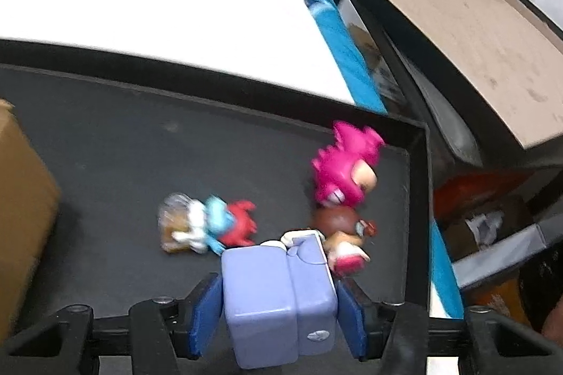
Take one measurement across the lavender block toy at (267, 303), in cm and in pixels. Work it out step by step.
Real size ≈ 3.5 cm
Edges: (224, 313), (334, 290)
Size in the image = √((334 - 224)² + (313 - 290)²) = 112 px
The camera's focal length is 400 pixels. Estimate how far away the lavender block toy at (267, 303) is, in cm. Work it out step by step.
Depth = focal length · real size / size in the image = 400 · 3.5 / 112 = 12.5 cm
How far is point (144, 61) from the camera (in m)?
0.283
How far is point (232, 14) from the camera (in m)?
0.363
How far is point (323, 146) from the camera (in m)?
0.303
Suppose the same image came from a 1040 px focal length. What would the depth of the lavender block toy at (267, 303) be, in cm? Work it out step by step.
Depth = focal length · real size / size in the image = 1040 · 3.5 / 112 = 32.5 cm
